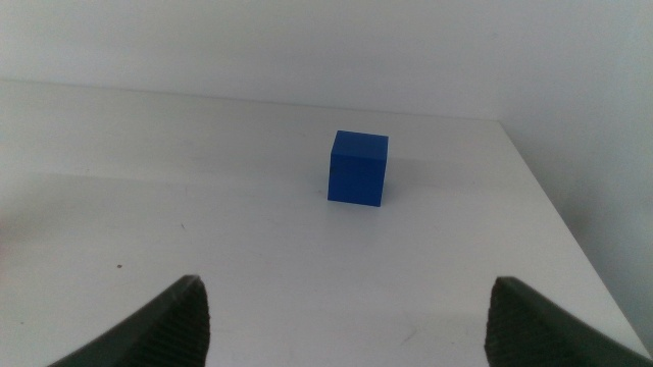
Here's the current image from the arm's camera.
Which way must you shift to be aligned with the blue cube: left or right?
Right

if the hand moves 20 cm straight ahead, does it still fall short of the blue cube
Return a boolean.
True

